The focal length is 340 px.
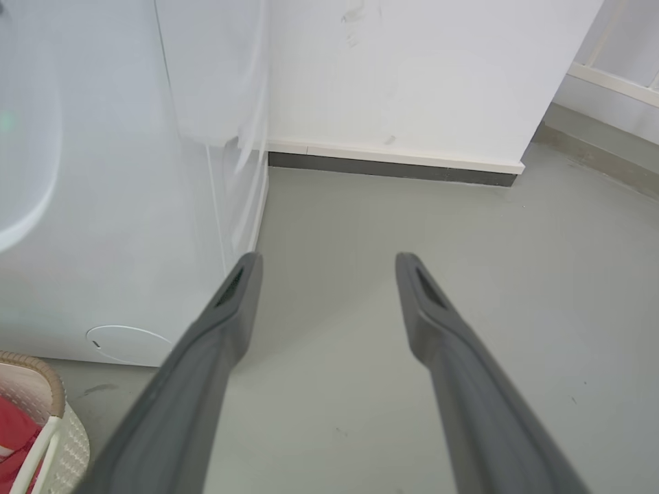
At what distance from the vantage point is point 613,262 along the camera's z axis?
2.539 ft

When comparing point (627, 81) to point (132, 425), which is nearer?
point (132, 425)

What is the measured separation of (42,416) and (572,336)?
81.8 cm

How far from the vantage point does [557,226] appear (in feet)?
2.788

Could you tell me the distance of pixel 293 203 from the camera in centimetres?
81.8

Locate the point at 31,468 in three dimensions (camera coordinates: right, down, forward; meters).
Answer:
(-0.248, 0.185, 0.266)

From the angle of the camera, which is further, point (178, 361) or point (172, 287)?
point (172, 287)

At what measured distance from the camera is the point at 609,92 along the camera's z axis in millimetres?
1203

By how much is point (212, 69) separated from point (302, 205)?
532mm

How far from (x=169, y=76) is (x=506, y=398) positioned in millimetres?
231

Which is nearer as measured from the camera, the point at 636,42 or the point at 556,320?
the point at 556,320

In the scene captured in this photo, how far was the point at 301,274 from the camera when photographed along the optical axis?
661mm

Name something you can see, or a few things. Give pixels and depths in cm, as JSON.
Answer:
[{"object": "machine", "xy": [93, 206], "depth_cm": 26.3}, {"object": "dark baseboard", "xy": [394, 169], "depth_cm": 92.1}]

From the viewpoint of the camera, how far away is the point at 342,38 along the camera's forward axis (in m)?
0.713

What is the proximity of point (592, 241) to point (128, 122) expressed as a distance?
3.223 feet

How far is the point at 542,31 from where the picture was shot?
707mm

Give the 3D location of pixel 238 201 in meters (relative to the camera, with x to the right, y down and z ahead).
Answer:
(-0.126, -0.064, 0.468)

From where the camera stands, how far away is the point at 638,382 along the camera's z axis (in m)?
0.558
